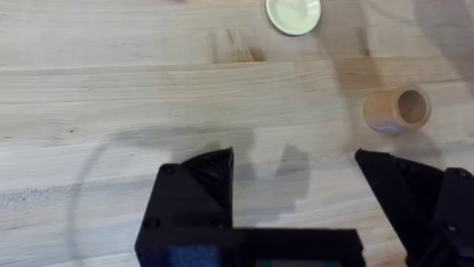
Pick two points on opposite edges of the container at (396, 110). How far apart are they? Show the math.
Real span ≈ 6.0 cm
Opposite edges: (391, 88), (401, 132)
Span in the image = √((401 - 391)² + (132 - 88)²) = 45 px
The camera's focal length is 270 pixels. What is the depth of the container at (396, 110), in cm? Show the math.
Depth = focal length × real span / span in the image = 270 × 6.0 / 45 = 36.0 cm
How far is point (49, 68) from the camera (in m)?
0.320
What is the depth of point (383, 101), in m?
0.366
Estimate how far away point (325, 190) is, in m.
0.384
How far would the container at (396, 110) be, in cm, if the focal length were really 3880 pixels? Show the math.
Depth = focal length × real span / span in the image = 3880 × 6.0 / 45 = 517.3 cm
